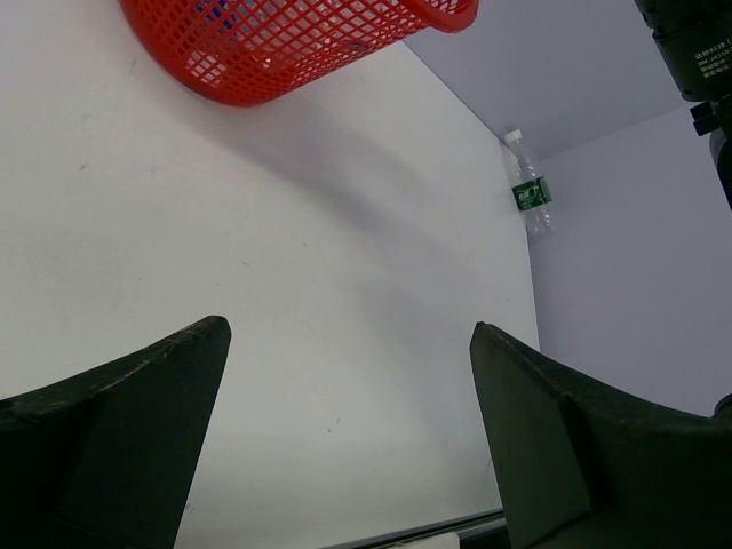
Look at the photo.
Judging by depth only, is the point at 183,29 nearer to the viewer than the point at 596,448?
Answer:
No.
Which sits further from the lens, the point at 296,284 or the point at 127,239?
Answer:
The point at 296,284.
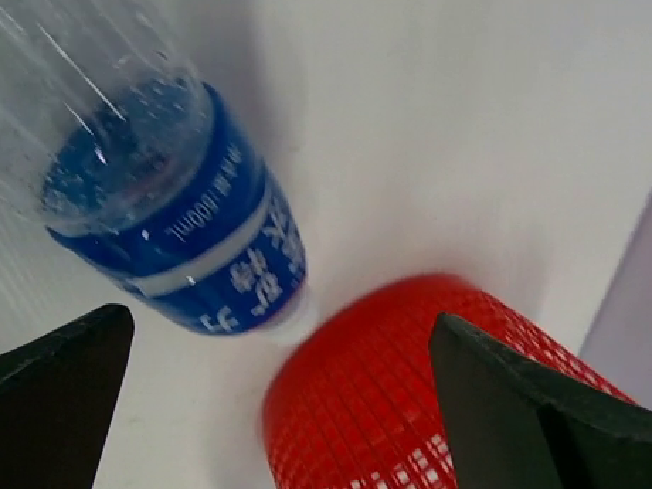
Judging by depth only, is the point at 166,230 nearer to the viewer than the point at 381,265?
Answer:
Yes.
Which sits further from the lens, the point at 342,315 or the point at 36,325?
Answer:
The point at 342,315.
